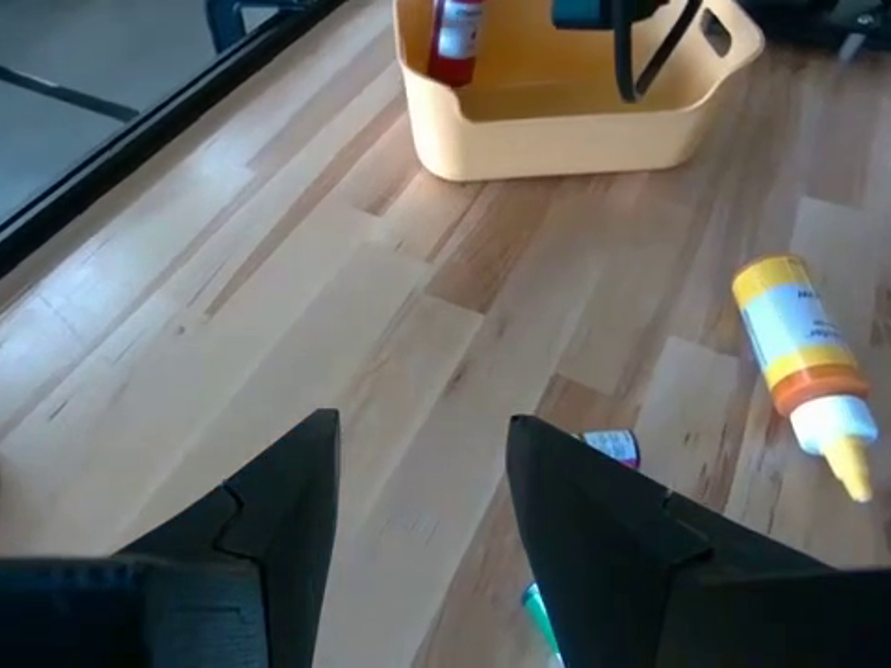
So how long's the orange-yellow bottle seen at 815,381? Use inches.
4.6
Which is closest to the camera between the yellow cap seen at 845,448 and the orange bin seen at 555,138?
yellow cap
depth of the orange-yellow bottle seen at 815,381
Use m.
0.250
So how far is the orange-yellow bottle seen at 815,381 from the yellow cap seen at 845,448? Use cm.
2.9
